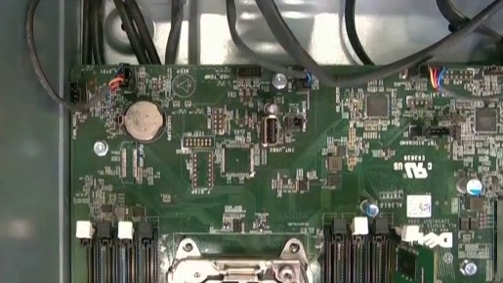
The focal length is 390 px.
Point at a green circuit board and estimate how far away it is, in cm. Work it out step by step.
Location: (247, 163)
Edges: (72, 201), (494, 219)
Span in pixels = √((494 - 72)² + (219 - 201)²) = 422 px
Physical span ≈ 22.4 cm
Distance = focal length · physical span / span in pixels = 390 · 22.4 / 422 = 20.7 cm
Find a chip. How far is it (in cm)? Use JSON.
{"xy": [377, 102], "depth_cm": 20.4}
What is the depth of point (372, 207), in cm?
19.5
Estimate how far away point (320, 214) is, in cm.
20.4
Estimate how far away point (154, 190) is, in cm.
20.5
